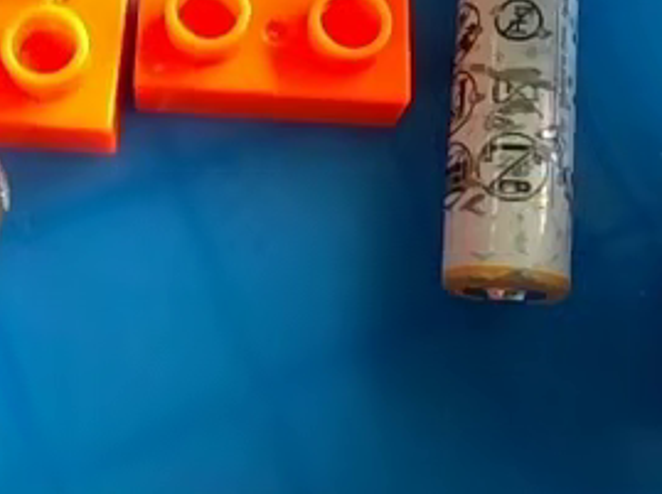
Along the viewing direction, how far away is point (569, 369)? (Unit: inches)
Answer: 4.9
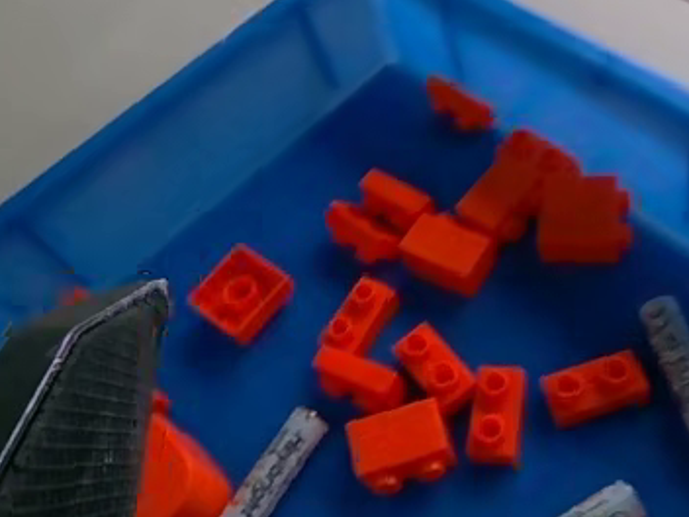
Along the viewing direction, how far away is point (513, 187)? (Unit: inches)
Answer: 10.8
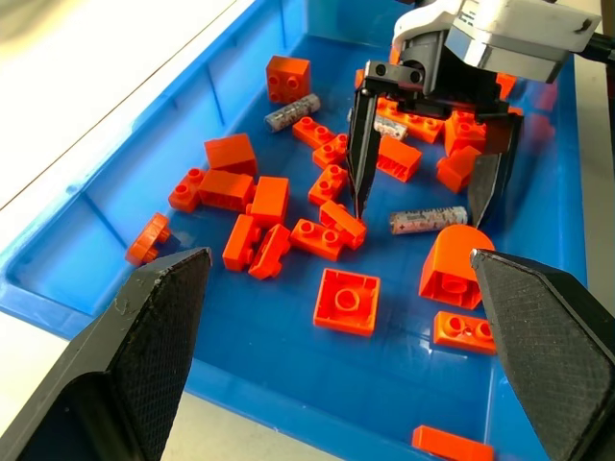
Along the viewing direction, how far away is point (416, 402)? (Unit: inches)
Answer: 7.0
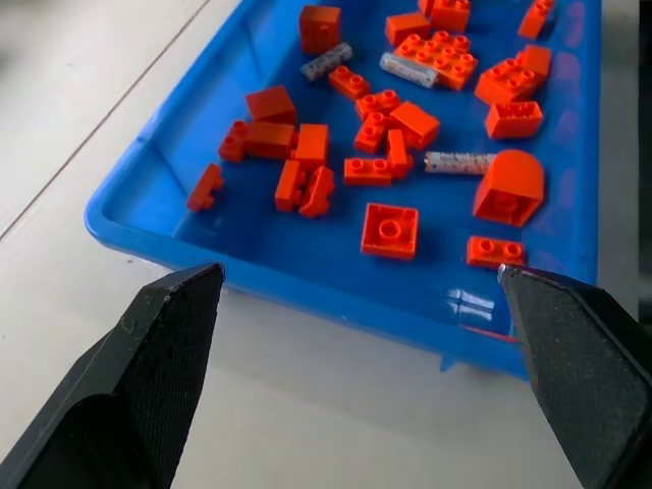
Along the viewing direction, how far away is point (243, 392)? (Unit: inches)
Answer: 8.1
